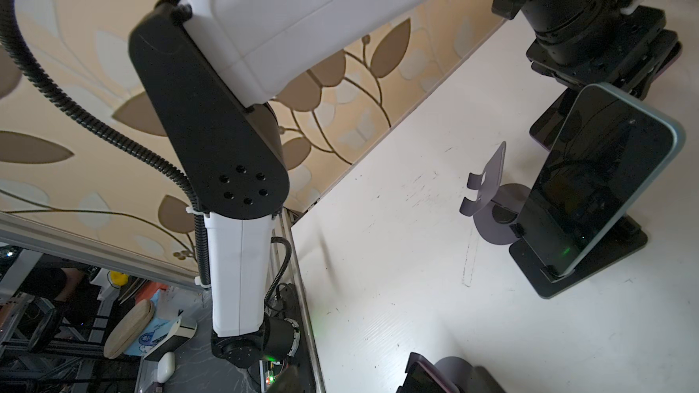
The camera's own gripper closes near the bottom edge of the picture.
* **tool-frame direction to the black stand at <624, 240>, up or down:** Down.
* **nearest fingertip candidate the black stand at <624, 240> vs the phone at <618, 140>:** The phone.
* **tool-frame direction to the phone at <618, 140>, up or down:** Up.
